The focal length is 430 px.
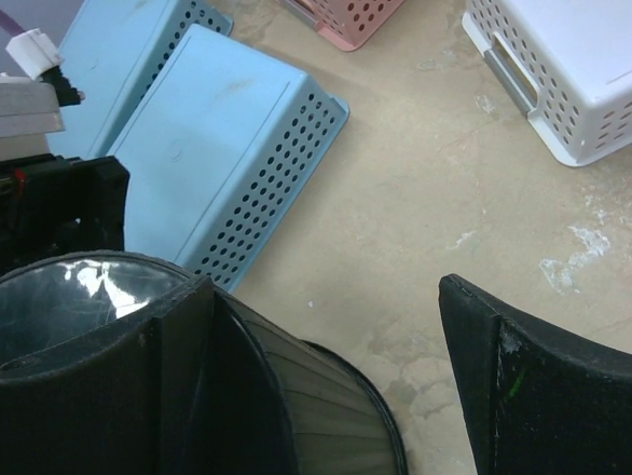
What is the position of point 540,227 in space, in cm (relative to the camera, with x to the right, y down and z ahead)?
(19.3, -0.9, 35.5)

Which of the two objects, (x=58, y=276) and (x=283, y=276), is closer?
(x=58, y=276)

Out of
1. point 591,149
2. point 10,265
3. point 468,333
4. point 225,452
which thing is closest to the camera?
point 468,333

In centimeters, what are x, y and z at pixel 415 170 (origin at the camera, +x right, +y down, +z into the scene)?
(9.9, -6.7, 41.7)

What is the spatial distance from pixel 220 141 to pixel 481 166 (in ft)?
0.831

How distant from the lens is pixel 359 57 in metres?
0.479

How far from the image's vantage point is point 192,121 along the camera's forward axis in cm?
44.8

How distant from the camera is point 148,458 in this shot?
0.095 m

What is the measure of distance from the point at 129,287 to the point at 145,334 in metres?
0.087

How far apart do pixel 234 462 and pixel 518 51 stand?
370 mm

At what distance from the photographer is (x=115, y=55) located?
537 mm

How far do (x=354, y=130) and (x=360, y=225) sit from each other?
108 mm

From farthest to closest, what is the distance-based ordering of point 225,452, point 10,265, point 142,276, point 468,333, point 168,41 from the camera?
point 168,41 → point 10,265 → point 142,276 → point 225,452 → point 468,333

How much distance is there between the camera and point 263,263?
46.8 centimetres

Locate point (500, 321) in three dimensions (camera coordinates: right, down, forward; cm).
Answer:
(4.3, 1.9, 9.6)

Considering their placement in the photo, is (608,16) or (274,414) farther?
(608,16)

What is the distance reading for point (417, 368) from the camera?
372 millimetres

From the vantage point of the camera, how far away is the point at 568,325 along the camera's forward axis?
1.081 feet

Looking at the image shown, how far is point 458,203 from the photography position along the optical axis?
1.283 ft

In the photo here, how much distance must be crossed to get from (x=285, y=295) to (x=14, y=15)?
595 mm

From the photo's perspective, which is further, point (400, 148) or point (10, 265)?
point (400, 148)

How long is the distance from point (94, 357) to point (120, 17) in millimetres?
603

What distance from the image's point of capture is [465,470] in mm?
338
